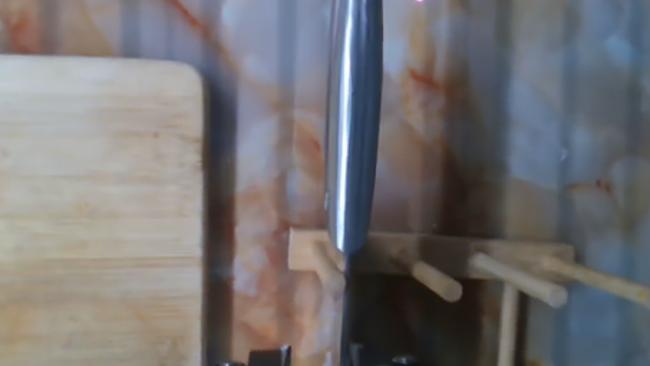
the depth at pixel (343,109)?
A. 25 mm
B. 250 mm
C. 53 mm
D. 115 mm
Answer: B. 250 mm
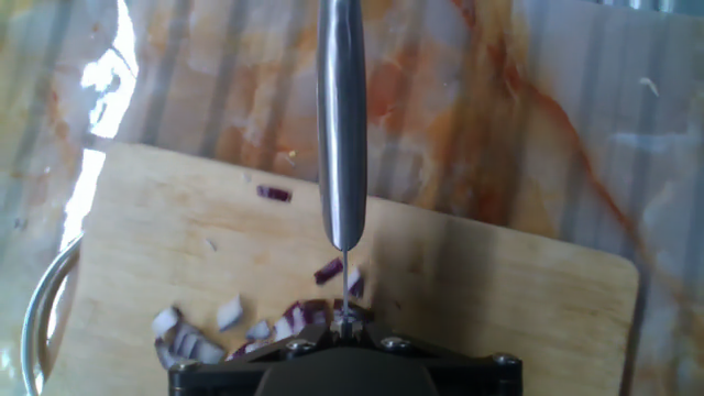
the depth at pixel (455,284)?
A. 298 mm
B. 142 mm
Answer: A. 298 mm
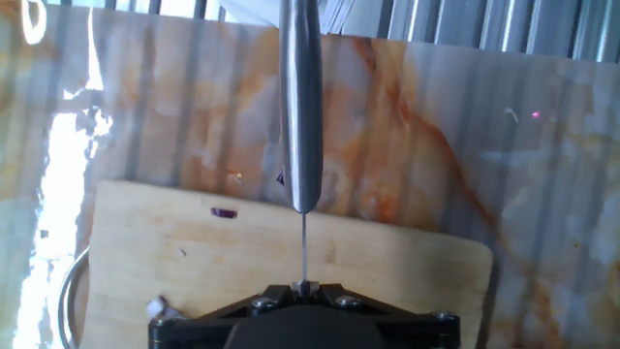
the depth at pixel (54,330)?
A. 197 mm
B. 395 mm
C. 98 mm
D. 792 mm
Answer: B. 395 mm
